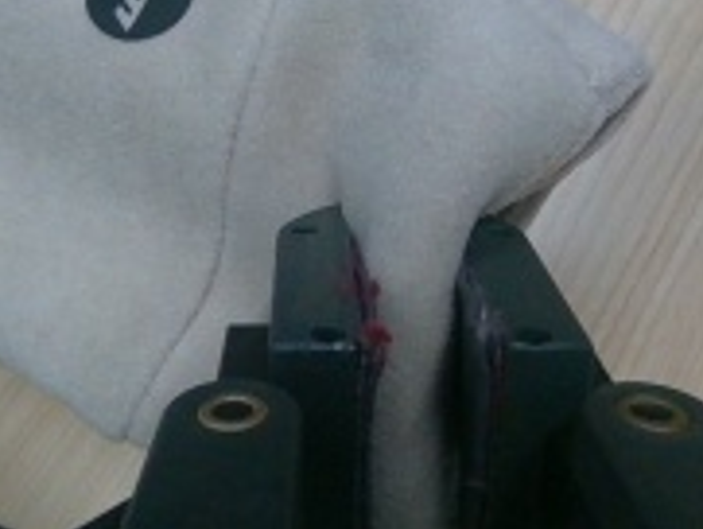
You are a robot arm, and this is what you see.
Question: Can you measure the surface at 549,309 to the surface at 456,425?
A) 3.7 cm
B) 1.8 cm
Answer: B

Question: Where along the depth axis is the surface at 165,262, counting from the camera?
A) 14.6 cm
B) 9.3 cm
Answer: A

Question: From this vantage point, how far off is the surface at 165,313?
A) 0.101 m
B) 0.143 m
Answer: B

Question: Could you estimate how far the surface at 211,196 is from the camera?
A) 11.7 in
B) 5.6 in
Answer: B

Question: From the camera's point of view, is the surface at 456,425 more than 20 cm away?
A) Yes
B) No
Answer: B

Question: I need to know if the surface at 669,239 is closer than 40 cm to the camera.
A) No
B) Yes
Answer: B

